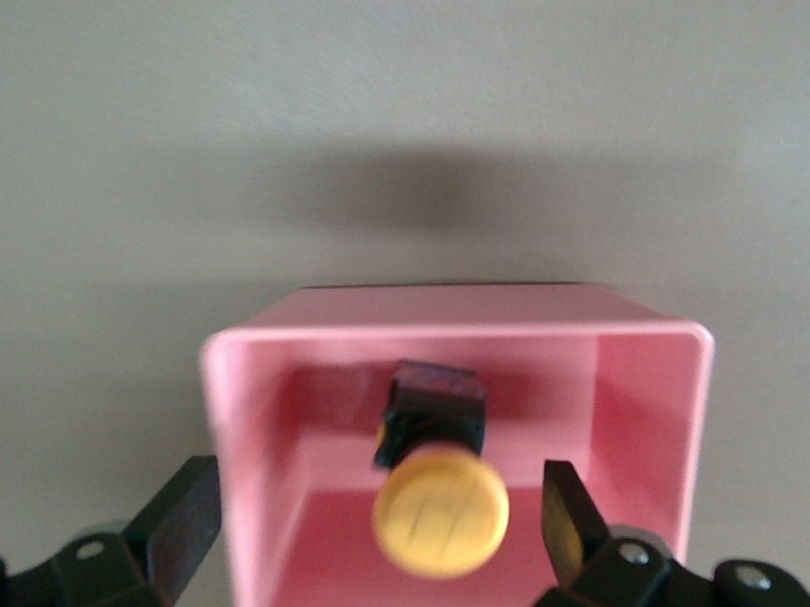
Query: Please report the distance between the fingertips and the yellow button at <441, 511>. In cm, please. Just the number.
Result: 1.9
